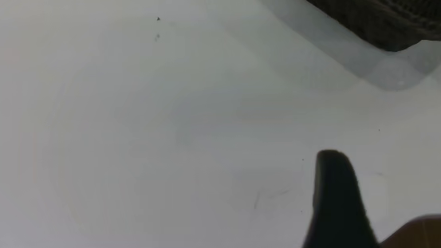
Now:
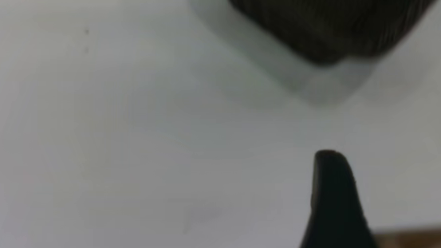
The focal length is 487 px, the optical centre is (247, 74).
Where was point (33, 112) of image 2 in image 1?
[112, 98]
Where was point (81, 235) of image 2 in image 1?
[158, 212]
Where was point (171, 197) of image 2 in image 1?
[241, 179]
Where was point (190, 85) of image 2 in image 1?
[257, 72]
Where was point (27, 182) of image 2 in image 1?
[108, 162]
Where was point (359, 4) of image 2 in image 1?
out of view
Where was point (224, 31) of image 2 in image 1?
[290, 18]
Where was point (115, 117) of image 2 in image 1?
[187, 102]
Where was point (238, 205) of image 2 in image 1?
[306, 188]
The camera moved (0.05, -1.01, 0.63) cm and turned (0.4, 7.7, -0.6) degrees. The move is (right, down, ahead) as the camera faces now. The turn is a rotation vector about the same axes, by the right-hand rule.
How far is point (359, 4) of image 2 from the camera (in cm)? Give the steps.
In image 1: out of view, so can't triangulate
Depth by eye ≈ 51.3 cm
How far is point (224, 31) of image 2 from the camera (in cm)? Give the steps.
In image 1: (290, 18)
Lens distortion: small
Without the rotation = (290, 18) rotated by (-0.4, -7.7, 0.6) degrees = (225, 22)
Shift in y = 22 - 31 = -9 px, too small to triangulate
Depth by eye ≈ 50.3 cm
